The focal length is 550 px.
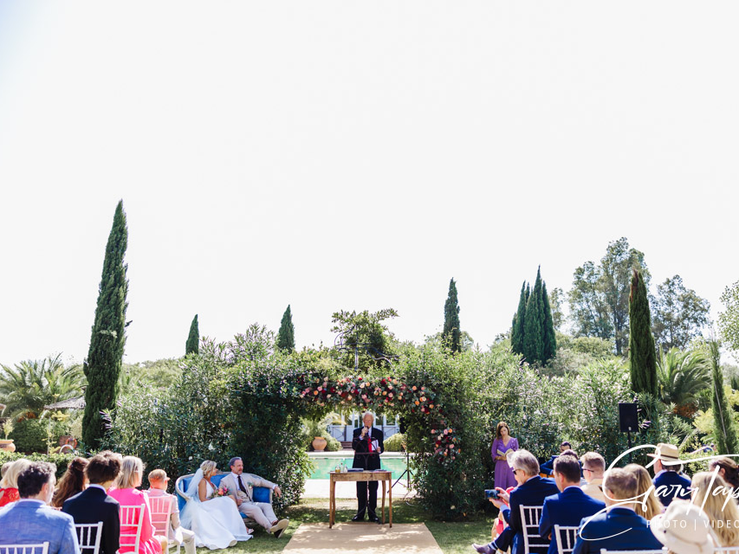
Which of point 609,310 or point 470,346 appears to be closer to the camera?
point 470,346

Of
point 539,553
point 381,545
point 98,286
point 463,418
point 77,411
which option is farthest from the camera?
point 77,411

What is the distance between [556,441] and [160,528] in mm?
7674

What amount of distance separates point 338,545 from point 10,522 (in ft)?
17.9

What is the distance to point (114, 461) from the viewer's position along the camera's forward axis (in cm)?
399

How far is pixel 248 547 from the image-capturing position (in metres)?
7.68

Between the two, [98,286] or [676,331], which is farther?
[676,331]

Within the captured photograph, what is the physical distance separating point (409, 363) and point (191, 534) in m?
5.01

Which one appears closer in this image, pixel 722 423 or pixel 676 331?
pixel 722 423

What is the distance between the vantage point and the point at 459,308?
33303mm

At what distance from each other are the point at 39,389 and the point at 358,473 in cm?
1487

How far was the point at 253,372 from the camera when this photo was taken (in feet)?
33.1

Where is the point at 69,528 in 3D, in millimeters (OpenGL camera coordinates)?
(-1697, -1427, -3130)

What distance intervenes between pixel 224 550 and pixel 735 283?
104 ft

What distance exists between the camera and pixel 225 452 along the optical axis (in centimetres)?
1002

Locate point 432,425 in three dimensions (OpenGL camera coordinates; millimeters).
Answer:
(1177, -2766, -10179)

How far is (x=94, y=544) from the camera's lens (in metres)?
3.72

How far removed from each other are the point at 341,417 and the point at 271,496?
1771 cm

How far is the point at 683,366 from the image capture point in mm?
16325

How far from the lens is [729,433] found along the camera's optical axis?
10.7 meters

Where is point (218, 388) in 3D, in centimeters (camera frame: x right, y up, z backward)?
(-285, -211, -1041)

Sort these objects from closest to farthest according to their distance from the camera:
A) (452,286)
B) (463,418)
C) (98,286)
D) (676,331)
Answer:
(463,418) → (98,286) → (452,286) → (676,331)

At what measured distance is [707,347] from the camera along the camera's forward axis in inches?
451
